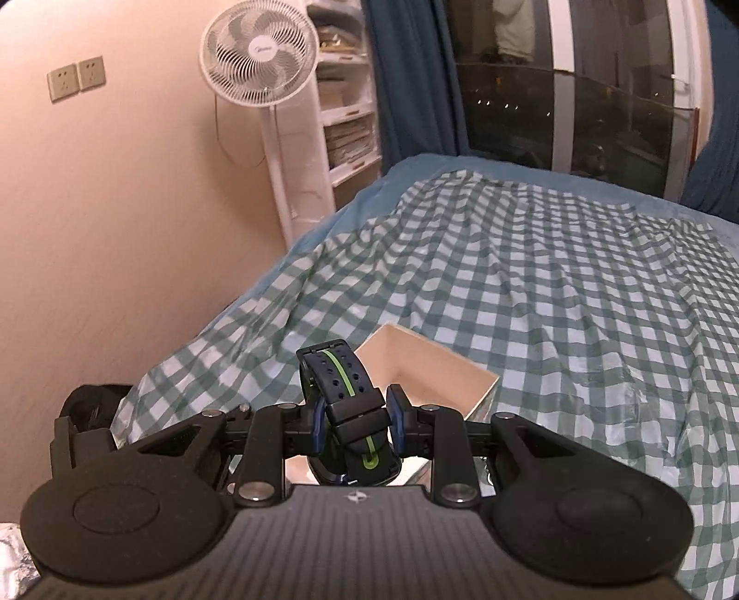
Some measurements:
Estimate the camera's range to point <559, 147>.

126.0 cm.

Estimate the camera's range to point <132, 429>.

41.3 cm.

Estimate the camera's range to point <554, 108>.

115.6 cm.

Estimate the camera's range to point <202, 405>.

44.9 cm.

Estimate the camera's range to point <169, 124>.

80.6 cm.

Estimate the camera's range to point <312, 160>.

115.8 cm.

